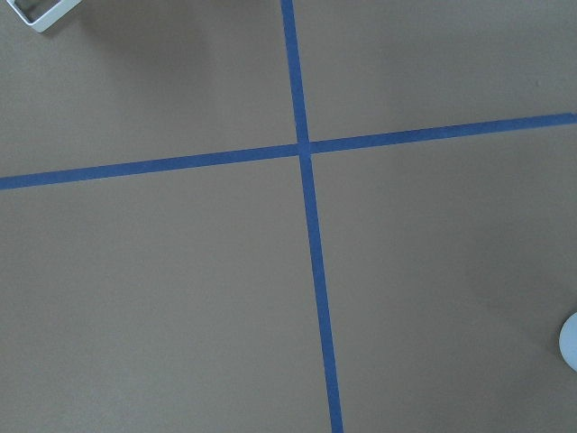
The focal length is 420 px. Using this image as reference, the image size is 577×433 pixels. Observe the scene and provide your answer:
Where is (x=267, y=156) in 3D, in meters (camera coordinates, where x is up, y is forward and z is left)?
(0.052, 0.352, 0.018)

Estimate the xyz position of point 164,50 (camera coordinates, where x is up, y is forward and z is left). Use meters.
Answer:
(0.139, 0.347, 0.103)

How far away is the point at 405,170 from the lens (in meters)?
0.356

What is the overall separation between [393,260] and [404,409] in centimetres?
13.1

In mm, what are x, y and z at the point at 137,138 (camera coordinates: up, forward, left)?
(67, 349, 126)

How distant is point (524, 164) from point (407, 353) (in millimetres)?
190

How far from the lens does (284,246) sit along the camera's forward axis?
0.355 m

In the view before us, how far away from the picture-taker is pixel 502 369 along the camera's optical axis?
0.365 meters

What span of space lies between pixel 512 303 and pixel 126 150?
354 mm

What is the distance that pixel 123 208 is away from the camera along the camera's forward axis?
350mm

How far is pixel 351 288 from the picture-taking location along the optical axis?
358 mm

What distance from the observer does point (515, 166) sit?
1.178 feet

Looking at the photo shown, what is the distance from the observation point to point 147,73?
1.140 feet

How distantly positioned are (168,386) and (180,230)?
134 mm

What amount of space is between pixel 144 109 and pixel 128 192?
0.070 m

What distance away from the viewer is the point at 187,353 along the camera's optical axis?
356 mm

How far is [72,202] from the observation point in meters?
0.349

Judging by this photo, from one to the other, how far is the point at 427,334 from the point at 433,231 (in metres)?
0.089
